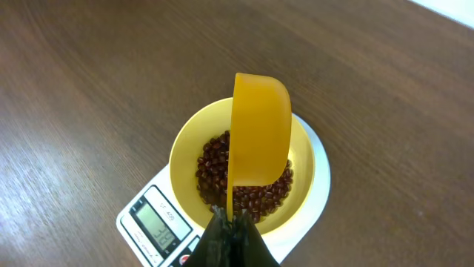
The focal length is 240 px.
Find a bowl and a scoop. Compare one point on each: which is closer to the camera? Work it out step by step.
Bowl: at (206, 125), depth ≈ 23.2 cm
Scoop: at (261, 123), depth ≈ 11.5 cm
Comparison: 11.5 < 23.2
Closer: scoop
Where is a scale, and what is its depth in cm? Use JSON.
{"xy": [160, 233], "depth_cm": 24.7}
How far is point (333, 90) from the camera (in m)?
0.306
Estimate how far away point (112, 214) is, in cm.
28.0
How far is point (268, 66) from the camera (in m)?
0.333
